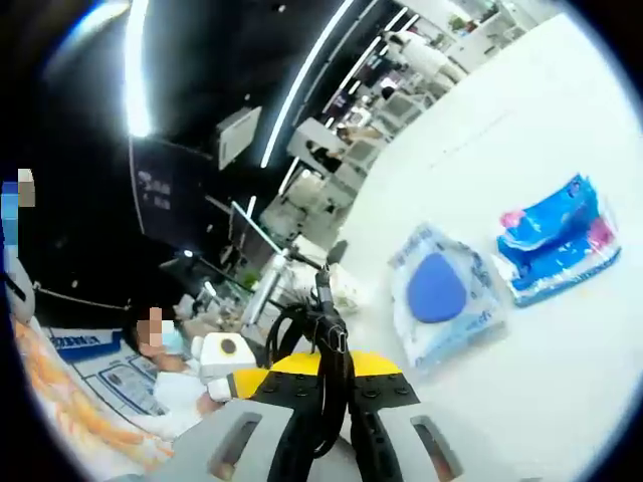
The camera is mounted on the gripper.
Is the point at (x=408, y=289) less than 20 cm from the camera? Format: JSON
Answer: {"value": false}
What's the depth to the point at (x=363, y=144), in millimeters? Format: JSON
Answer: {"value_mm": 2504}
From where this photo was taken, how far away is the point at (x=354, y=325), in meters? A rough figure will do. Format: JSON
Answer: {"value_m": 0.37}
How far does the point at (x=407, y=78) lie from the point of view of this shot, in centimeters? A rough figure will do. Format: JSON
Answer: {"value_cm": 221}
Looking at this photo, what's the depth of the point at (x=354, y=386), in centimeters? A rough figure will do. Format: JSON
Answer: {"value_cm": 7}
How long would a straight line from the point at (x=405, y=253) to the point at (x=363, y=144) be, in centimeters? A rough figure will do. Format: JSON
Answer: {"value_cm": 261}
